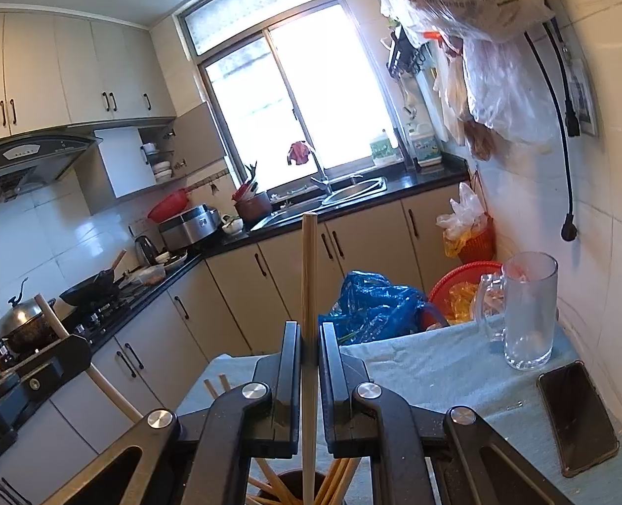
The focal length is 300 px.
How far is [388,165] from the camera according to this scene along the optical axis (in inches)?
69.93

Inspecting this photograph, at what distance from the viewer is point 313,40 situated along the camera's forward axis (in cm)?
163.9

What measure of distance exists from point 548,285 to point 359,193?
120.5 centimetres

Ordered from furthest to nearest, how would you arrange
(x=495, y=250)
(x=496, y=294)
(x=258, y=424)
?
(x=495, y=250)
(x=496, y=294)
(x=258, y=424)

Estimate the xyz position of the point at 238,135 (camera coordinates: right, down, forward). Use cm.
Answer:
(-51.1, -82.9, 199.3)

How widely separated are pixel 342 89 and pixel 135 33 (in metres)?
1.59

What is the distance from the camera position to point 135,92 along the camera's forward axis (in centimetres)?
149.1

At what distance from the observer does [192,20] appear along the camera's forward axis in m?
1.70

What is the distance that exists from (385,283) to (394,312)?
19.7 centimetres

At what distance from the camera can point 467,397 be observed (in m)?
0.34

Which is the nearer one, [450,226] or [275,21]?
[450,226]

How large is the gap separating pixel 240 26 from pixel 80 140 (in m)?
1.41

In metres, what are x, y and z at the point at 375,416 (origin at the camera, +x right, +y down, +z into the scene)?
(0.017, 0.044, 0.071)

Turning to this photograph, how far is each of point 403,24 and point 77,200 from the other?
1.83m

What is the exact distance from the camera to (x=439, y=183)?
122.8 cm

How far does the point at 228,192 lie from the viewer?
2031mm

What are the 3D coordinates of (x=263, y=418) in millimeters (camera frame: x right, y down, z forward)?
(-12, 44, 71)

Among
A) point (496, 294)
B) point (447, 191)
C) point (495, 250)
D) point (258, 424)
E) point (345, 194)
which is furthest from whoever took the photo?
point (345, 194)

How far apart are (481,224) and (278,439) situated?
1.15m

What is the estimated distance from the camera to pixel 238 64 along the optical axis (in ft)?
5.94

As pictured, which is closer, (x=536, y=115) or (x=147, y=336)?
(x=536, y=115)

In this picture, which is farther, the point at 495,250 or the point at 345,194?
the point at 345,194

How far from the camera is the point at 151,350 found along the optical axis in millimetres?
1125
